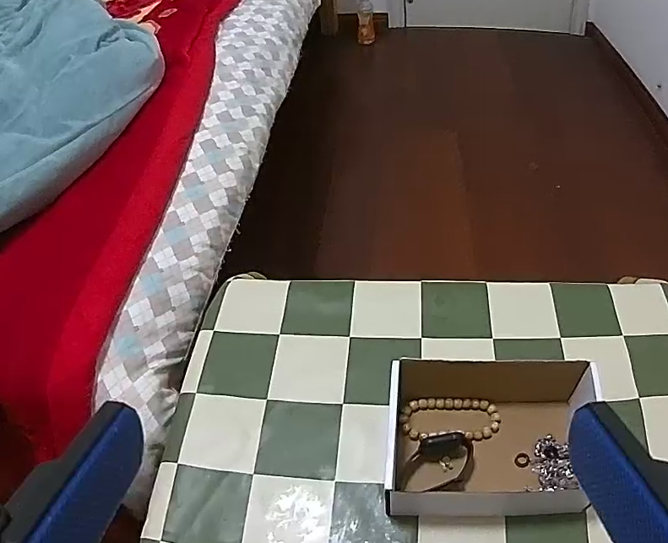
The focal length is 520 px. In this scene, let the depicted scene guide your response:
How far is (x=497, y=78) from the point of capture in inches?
71.96

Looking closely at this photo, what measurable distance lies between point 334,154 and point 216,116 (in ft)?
2.376

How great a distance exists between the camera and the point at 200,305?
25.50 inches

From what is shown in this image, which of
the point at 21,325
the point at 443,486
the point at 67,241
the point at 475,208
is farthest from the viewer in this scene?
the point at 475,208

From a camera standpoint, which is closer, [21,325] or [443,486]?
[443,486]

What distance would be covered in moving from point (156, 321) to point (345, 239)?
2.527 feet

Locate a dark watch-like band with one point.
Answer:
(439, 453)

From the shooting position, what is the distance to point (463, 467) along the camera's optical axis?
0.425m

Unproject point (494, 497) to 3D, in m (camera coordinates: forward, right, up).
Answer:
(0.365, 0.124, -0.178)

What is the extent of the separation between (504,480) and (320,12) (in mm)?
2206

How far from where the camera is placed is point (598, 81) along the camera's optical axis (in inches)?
70.48

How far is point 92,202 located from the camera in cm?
67.5

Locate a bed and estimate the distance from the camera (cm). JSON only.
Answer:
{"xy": [53, 220], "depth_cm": 64.9}

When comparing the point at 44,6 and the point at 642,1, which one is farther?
the point at 642,1

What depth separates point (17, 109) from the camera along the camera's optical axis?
27.52 inches

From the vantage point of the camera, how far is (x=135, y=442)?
110 millimetres

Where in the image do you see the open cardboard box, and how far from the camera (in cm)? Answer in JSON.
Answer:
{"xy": [490, 372], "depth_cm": 44.6}

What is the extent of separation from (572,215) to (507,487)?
3.466ft

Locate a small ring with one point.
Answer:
(519,457)

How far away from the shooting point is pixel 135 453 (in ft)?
0.359

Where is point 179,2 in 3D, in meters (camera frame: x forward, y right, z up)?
(1.344, -0.466, 0.794)
